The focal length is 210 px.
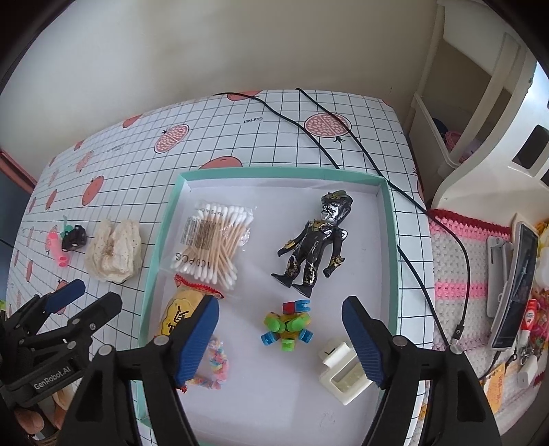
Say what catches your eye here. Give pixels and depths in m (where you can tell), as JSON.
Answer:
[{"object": "crocheted mat", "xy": [456, 260]}, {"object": "bead bracelet", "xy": [215, 360]}, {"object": "phone", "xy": [515, 284]}, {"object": "colourful block toy", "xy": [288, 325]}, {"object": "cotton swab pack", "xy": [213, 240]}, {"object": "teal-rimmed tray", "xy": [162, 247], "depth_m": 0.234}]

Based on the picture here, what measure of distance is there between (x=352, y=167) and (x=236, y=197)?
158 millimetres

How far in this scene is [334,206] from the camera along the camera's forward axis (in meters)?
0.213

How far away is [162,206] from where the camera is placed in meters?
0.277

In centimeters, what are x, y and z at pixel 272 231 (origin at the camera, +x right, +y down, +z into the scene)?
(-0.2, -0.3, 23.5)

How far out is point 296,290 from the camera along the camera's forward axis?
20.4 centimetres

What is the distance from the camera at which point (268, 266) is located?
0.221 metres

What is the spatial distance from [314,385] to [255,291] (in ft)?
0.388

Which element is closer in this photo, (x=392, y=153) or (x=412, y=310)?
(x=412, y=310)

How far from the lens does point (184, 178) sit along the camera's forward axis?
0.873ft

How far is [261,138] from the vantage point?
0.305m

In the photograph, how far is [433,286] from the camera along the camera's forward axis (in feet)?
0.595

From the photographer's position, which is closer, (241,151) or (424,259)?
(424,259)

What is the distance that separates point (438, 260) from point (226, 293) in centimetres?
25.0

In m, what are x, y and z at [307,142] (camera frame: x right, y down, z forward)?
(0.048, -0.133, 0.285)

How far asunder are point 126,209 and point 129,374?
337 millimetres

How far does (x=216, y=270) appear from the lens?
0.220m

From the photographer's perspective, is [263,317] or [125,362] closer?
[125,362]
